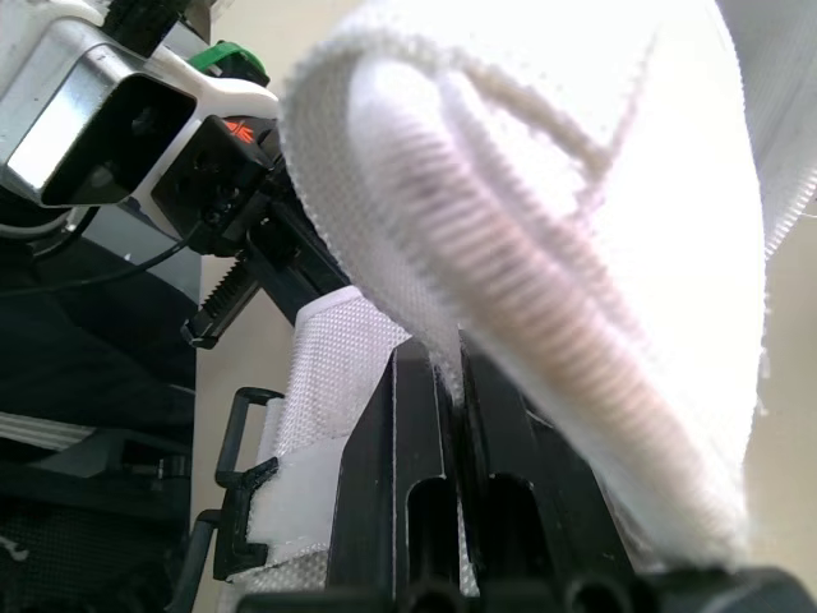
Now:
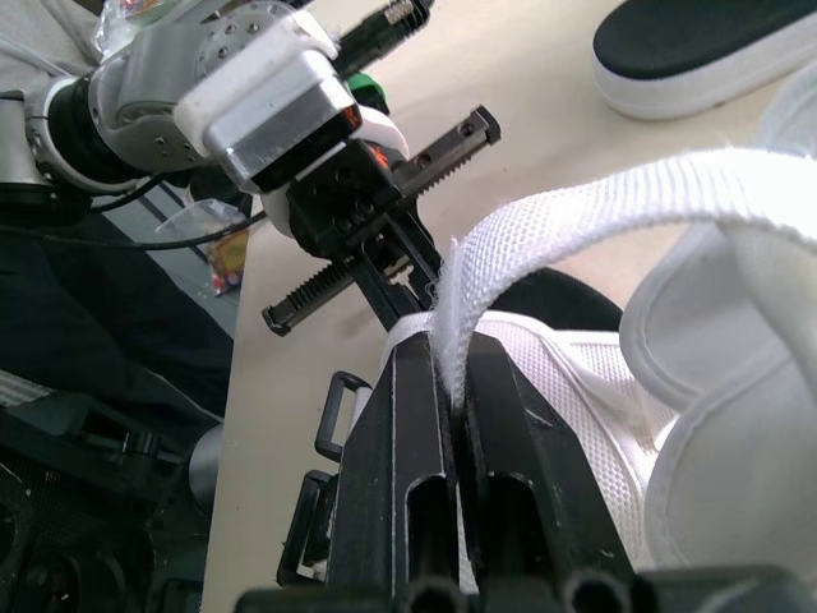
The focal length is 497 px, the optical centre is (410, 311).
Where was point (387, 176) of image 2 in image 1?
[246, 151]
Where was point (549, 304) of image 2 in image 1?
hidden
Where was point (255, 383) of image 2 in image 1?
[216, 402]
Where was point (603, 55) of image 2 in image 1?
out of view
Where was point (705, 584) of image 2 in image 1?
on the gripper
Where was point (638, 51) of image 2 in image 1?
out of view
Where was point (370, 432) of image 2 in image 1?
on the gripper
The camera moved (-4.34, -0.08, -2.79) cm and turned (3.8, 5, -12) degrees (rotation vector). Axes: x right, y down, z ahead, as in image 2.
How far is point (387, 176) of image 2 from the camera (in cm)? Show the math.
In image 1: (246, 151)
Lens distortion: small
Without the rotation = (246, 151) rotated by (-3.8, -5, 12) degrees = (235, 147)
Disparity in x = 235 - 387 = -152 px
Pixels from centre = 235 - 410 = -175 px
Depth = (focal length × move right - pixels from centre × move ahead) / disparity = (497 × (-4.34) - (-175) × (-2.79)) / (-152) = (-2156.98 - 488.25) / (-152) = -2645.23 / (-152) = 17.4 cm
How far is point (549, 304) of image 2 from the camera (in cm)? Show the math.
In image 1: hidden, so can't triangulate
Depth ≈ 20.1 cm
